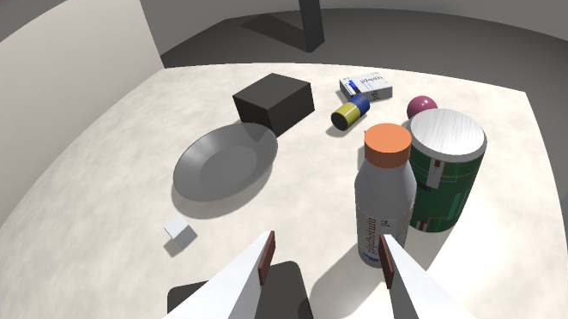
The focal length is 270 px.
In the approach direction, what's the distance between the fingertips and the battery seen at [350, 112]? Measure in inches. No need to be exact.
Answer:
About 10 inches
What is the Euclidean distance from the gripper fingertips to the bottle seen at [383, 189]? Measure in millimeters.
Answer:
About 50 millimeters
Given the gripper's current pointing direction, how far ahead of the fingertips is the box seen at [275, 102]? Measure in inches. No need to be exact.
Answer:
About 10 inches
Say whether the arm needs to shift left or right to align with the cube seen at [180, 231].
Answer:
Left
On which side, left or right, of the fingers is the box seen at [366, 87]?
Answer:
Right
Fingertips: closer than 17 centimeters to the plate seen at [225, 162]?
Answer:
No
